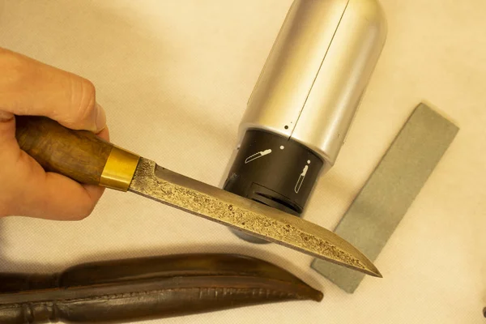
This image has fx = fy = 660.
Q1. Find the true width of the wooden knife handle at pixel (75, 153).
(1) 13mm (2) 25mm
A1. 2

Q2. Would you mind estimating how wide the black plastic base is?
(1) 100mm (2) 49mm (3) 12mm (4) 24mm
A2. 2

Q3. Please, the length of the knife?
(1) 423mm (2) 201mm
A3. 2

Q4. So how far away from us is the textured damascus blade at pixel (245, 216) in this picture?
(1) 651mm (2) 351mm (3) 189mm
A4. 2

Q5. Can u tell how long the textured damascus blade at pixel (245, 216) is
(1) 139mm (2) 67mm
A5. 1

